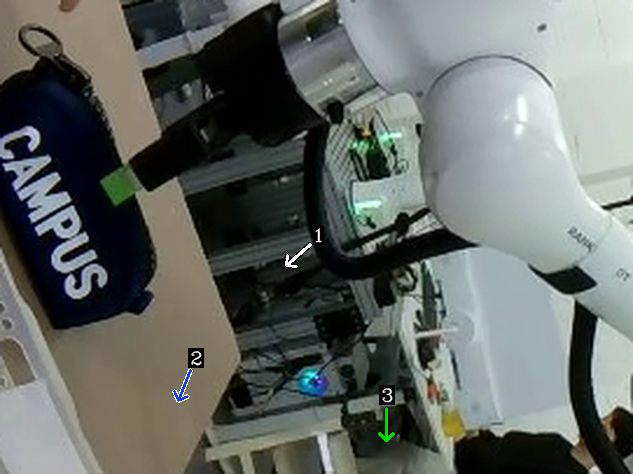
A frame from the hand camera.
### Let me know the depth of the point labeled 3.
~11.9 ft

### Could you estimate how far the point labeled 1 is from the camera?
~9.0 ft

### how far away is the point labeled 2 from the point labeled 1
~6.2 ft

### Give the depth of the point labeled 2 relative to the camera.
~2.8 ft

